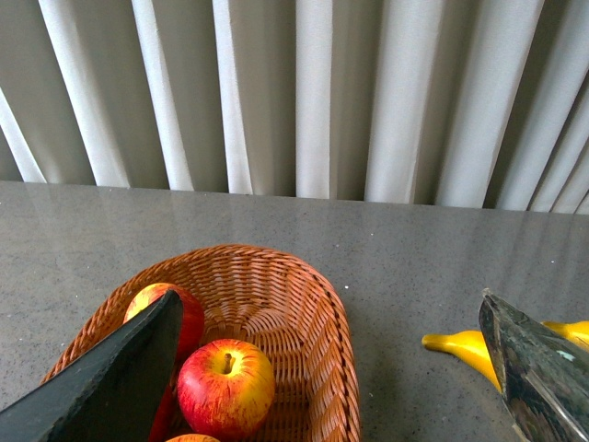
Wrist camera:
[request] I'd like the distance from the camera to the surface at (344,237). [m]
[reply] The camera is 0.580 m from the surface at (344,237).
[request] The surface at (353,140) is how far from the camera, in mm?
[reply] Roughly 650 mm.
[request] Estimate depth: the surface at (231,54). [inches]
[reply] 21.5 in.
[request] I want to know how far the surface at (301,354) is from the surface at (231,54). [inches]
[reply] Just about 17.2 in.
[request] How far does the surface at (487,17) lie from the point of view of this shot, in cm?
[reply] Its depth is about 51.1 cm.
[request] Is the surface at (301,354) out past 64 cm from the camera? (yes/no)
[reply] No
